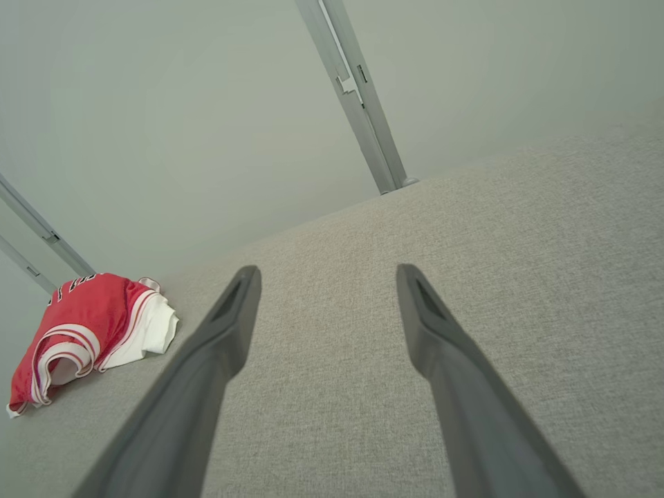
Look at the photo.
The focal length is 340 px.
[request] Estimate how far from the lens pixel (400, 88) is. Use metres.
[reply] 0.69 metres
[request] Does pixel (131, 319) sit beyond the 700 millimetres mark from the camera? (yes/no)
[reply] No
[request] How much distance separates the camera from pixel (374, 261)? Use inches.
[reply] 14 inches
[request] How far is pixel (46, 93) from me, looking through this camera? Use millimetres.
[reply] 777 millimetres
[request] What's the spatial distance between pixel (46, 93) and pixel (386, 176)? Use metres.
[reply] 0.85 metres
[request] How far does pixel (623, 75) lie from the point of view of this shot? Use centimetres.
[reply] 62 centimetres
